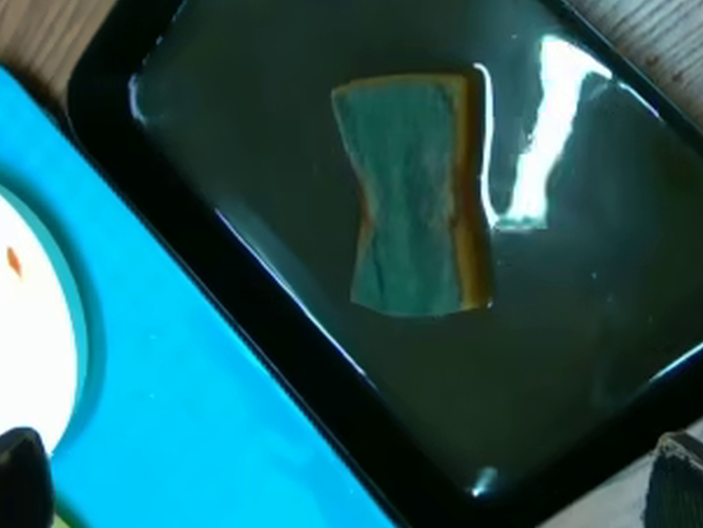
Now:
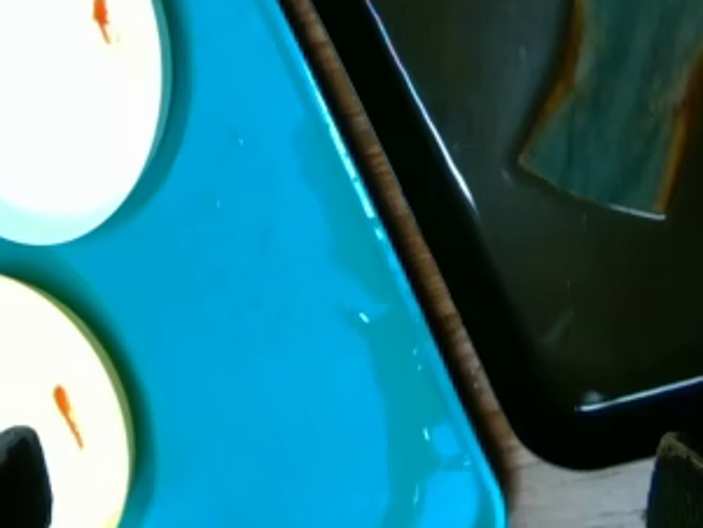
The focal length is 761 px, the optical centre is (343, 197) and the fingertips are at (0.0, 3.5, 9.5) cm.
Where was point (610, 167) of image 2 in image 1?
[414, 284]
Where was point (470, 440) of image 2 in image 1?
out of view
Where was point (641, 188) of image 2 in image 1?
[444, 292]
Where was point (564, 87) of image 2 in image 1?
[365, 229]
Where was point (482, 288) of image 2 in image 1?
[367, 409]
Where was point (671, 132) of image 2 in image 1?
[453, 239]
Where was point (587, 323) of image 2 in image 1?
[461, 413]
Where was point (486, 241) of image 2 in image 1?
[357, 369]
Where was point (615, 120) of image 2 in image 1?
[401, 246]
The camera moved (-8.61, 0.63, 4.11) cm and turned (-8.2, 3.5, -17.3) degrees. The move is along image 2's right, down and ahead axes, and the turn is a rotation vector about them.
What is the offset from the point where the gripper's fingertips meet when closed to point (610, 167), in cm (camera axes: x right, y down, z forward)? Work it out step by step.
Same point in image 1: (414, 284)
Lens distortion: small
Corrected for the turn = (414, 284) rotated by (8.2, -3.5, 17.3) degrees = (355, 186)
Disparity in x = 355 - 610 = -255 px
Pixels from centre = 355 - 343 = 12 px
Depth = (focal length * move right - pixels from centre * move ahead) / disparity = (761 * (-8.61) - 12 * 4.11) / (-255) = (-6552.21 - 49.32) / (-255) = -6601.53 / (-255) = 25.9 cm
Right of the camera = (x - centre x) * depth / focal length = (610 - 343) * 25.9 / 761 = 9.1 cm
Down from the camera = (y - centre y) * depth / focal length = (167 - 197) * 25.9 / 761 = -1.0 cm
Offset = (right, down, depth) - fingertips = (9.1, -1.0, 25.9) - (0.0, 3.5, 9.5) = (9.1, -4.5, 16.4) cm
Between the fingers? no
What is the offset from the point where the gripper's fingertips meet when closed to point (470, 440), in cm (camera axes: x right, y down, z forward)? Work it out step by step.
Same point in image 1: out of view, so can't triangulate
Depth by eye ~ 32.0 cm
Right of the camera = (x - centre x) * depth / focal length = (470 - 343) * 32.0 / 761 = 5.3 cm
Down from the camera = (y - centre y) * depth / focal length = (440 - 197) * 32.0 / 761 = 10.2 cm
Offset = (right, down, depth) - fingertips = (5.3, 10.2, 32.0) - (0.0, 3.5, 9.5) = (5.3, 6.7, 22.5) cm
Between the fingers? no
